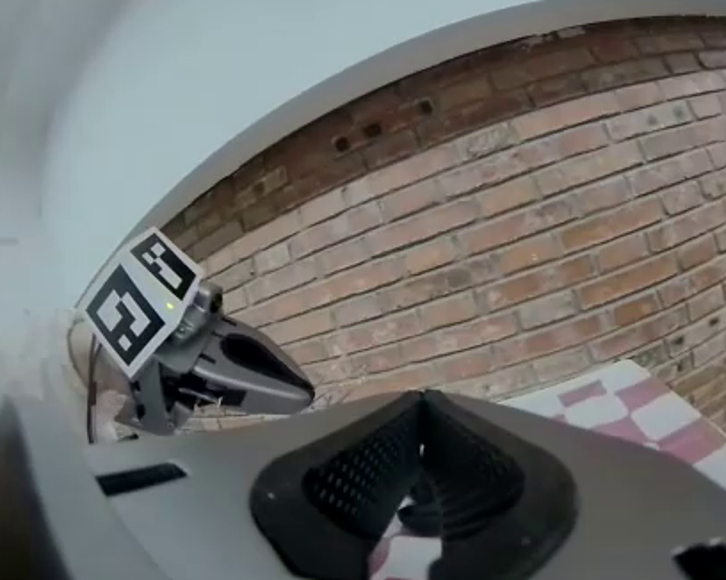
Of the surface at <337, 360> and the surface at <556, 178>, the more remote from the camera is the surface at <337, 360>.
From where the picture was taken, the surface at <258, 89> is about 44 cm away.
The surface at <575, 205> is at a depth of 38 cm.
